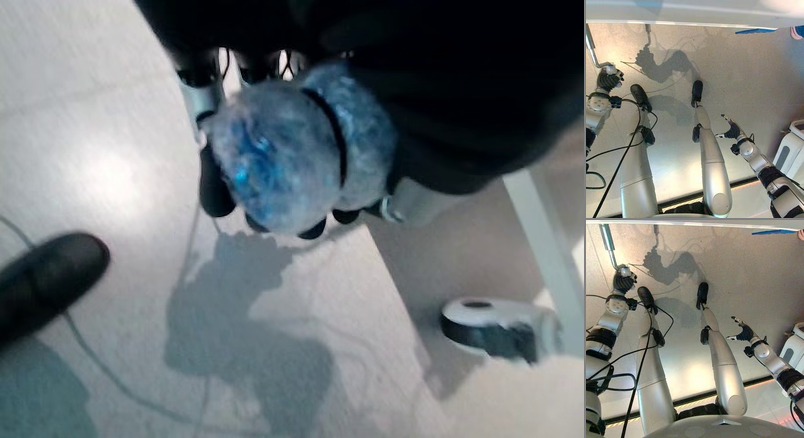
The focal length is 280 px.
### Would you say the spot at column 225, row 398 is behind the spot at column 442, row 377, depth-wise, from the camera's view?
No

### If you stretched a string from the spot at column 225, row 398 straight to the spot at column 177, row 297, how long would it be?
141 millimeters

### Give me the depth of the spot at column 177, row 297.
358 millimeters

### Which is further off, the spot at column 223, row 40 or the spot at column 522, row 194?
The spot at column 522, row 194

